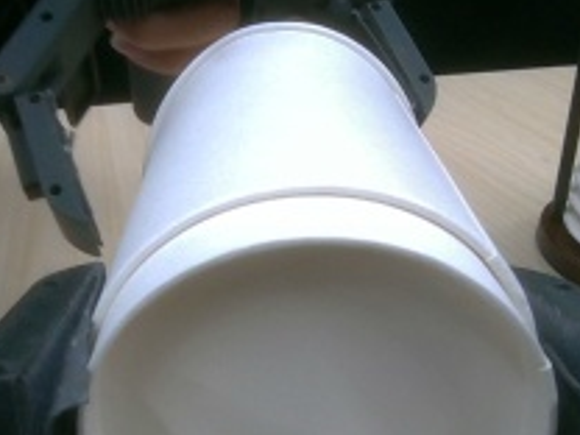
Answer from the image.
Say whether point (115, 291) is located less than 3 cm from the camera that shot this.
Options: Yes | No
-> No
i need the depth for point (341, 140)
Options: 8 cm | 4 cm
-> 8 cm
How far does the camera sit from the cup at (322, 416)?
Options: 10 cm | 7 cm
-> 7 cm
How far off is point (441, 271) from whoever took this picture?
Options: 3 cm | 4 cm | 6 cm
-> 6 cm
